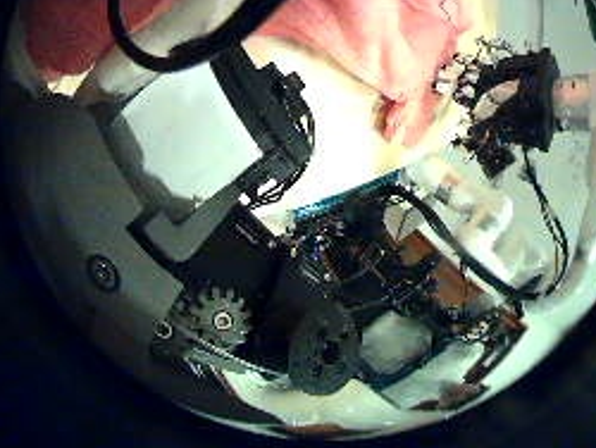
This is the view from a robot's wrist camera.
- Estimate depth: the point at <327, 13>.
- 9.5 cm
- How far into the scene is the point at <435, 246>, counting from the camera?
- 148.0 cm
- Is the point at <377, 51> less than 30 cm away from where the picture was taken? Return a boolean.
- True
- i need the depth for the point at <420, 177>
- 43.0 cm
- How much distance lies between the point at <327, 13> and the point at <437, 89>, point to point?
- 28.4 cm
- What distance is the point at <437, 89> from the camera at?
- 21.9 cm
